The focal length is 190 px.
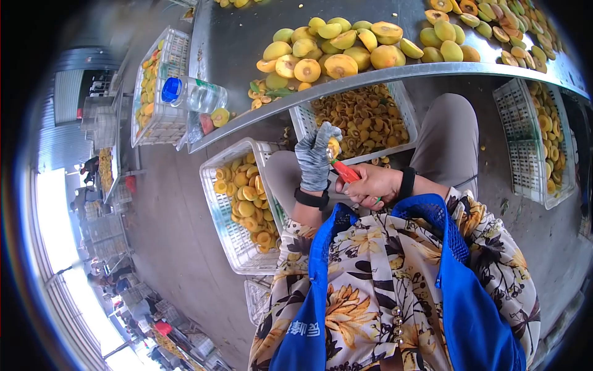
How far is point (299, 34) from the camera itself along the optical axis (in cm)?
35.1

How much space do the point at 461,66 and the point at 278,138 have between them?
31.56 inches

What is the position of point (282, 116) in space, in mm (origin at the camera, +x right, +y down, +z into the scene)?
(-145, -346, 816)

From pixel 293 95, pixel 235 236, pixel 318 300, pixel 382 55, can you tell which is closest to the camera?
pixel 318 300

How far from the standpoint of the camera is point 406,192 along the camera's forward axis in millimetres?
293

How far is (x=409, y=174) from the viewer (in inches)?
11.22

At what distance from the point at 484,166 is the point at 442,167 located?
0.56m

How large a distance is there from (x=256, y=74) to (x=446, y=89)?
754 millimetres

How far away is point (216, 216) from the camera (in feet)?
2.50

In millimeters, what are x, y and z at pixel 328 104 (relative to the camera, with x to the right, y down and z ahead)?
(56, -361, 722)

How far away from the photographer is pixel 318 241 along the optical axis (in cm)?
25.9

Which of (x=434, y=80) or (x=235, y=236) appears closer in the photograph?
(x=434, y=80)

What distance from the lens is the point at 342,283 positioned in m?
0.22

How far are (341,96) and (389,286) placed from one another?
709 mm

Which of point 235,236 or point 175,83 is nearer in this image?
point 175,83

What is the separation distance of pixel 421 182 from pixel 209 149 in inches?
45.66

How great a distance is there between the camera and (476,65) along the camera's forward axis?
222mm

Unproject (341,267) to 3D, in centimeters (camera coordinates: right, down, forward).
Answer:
(4.1, 11.4, 26.9)

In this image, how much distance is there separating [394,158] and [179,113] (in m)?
0.88

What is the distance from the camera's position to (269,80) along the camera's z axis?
0.41 m

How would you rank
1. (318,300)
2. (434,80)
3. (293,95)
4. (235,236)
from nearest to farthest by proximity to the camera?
(318,300) < (293,95) < (434,80) < (235,236)

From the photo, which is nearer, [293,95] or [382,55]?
[382,55]

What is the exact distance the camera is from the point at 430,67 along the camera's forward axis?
0.867 ft
